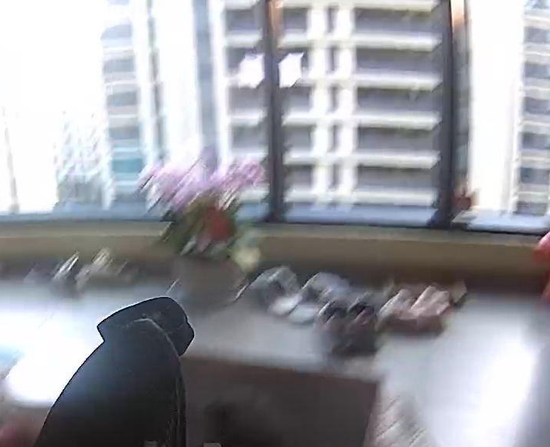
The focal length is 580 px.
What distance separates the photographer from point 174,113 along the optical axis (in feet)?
7.662

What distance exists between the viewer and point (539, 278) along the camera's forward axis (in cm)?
220.3

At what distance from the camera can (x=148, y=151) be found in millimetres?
2390

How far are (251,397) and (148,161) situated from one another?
2071 millimetres

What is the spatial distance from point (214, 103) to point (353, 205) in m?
0.700

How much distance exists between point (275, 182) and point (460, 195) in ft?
2.517

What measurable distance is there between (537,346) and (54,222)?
201.0 cm

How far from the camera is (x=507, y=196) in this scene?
2310 millimetres

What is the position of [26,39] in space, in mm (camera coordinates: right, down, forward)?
(-1032, -841, 2251)

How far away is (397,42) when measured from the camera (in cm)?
216.4

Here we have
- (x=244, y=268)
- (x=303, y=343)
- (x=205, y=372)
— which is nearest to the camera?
(x=205, y=372)

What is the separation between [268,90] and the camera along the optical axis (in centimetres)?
224.9

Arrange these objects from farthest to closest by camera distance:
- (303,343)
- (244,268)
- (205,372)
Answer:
(244,268)
(303,343)
(205,372)

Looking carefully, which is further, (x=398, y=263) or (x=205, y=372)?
(x=398, y=263)

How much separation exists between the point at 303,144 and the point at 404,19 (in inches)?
26.08

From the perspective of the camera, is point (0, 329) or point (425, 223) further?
point (425, 223)

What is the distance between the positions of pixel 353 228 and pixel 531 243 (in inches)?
29.31

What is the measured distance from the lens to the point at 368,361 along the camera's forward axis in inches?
66.17

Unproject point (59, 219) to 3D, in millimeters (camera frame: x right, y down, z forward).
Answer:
(-945, -36, 2428)

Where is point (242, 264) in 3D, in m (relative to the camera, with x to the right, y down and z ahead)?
(-0.113, 0.141, 2.005)

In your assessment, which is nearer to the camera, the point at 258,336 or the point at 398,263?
the point at 258,336

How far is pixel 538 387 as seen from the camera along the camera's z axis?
5.009 ft

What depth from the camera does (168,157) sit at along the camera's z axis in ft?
7.850
